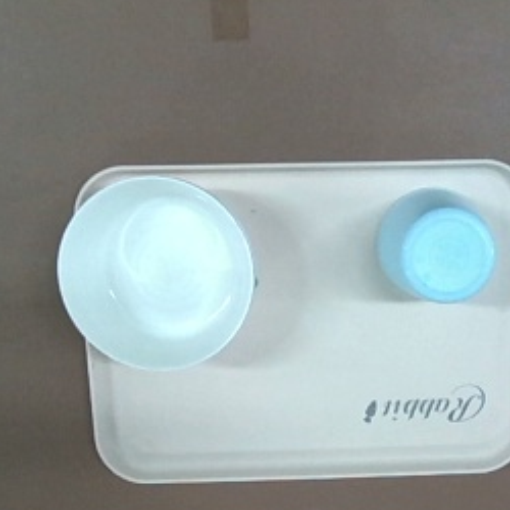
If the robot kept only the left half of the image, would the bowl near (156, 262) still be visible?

yes

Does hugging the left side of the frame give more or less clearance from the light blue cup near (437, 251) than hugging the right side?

more

